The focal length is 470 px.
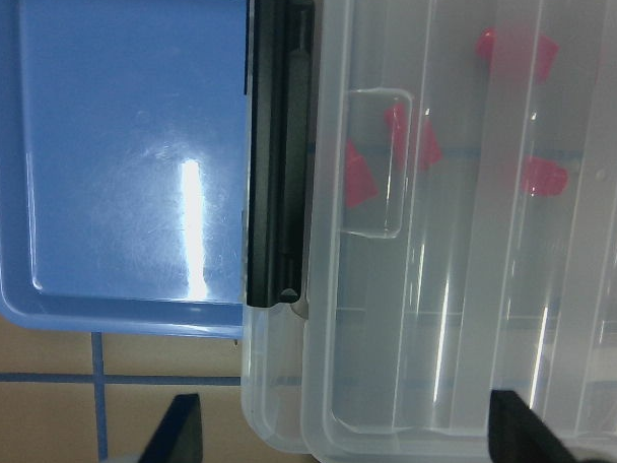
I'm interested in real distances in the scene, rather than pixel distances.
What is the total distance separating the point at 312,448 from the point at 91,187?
306 millimetres

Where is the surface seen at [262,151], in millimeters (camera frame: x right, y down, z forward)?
(-26, -45, 265)

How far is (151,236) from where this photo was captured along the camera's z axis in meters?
0.449

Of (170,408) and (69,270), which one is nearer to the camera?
(170,408)

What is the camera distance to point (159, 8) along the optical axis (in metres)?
0.409

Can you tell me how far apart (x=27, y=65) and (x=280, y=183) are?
0.298 meters

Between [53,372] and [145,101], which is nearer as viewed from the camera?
[145,101]

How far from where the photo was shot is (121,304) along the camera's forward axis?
17.95 inches

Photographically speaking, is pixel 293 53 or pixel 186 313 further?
pixel 186 313

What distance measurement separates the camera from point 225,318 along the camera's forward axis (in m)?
0.454

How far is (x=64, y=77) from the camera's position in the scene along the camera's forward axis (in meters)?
0.418

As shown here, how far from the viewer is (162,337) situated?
0.471 metres

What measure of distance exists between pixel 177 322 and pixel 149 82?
0.222 m

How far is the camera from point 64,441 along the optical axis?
492 millimetres

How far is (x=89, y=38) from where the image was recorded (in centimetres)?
41.2

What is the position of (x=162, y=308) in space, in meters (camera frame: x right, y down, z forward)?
(-0.142, 0.075, 0.458)

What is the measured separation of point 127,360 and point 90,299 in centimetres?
7.4

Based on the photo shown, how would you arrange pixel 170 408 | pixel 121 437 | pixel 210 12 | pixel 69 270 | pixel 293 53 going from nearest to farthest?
pixel 170 408 → pixel 293 53 → pixel 210 12 → pixel 69 270 → pixel 121 437

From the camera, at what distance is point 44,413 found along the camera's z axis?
485mm

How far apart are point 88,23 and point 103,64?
35 mm

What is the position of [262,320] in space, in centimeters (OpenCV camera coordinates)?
(-2.8, 5.4, 28.7)

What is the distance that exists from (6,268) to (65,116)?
0.493 ft

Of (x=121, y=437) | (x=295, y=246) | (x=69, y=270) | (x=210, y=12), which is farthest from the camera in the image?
(x=121, y=437)
